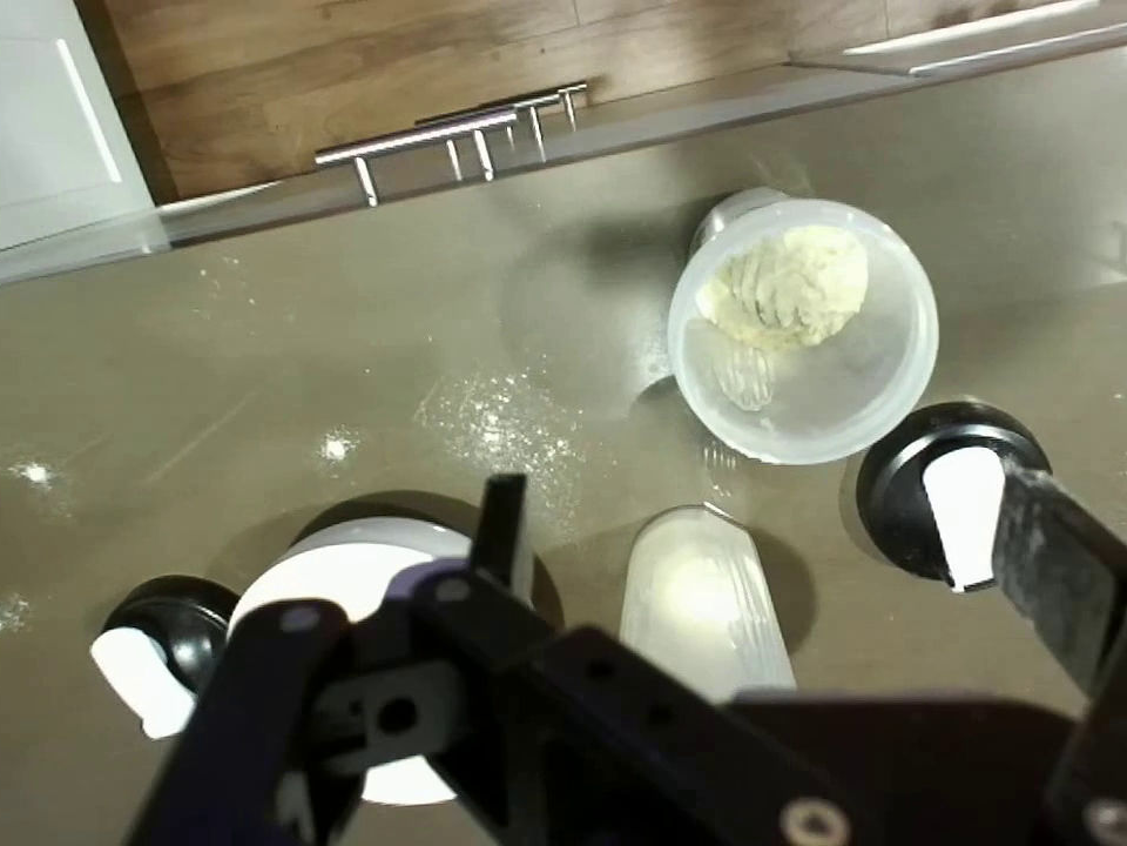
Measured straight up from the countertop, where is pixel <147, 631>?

4.3 cm

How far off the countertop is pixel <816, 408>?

10.3 cm

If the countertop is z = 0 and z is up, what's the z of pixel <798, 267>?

10.8 cm

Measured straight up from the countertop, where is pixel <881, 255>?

12.7 cm

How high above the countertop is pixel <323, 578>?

6.8 cm

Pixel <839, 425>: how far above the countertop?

11.7 cm

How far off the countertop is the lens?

41.8 cm

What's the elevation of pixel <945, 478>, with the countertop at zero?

4.0 cm

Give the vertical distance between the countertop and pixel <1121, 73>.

0.0 cm

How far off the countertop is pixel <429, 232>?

0.0 cm

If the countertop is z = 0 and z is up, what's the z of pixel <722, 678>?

14.1 cm

